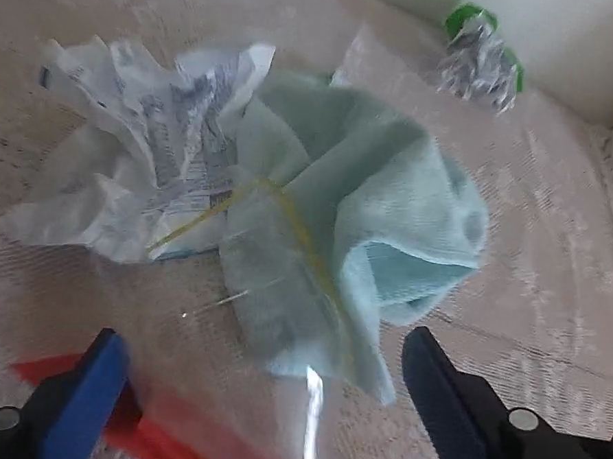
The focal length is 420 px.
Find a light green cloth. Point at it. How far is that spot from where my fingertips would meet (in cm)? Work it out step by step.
Where the fingertips would meet: at (266, 341), depth ≈ 12.9 cm
Light green cloth: at (392, 216), depth ≈ 13.1 cm
Ahead = object depth - fingertip depth = 13.1 - 12.9 = 0.2 cm
Right of the fingertips ≈ 4.0 cm
Down from the fingertips ≈ -3.9 cm
Total distance = √(ahead² + right² + down²) = √(0.2² + 4.0² + (-3.9)²) = 5.6 cm
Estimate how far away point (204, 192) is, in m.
0.16
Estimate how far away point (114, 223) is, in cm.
13.2
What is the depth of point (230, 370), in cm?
15.1
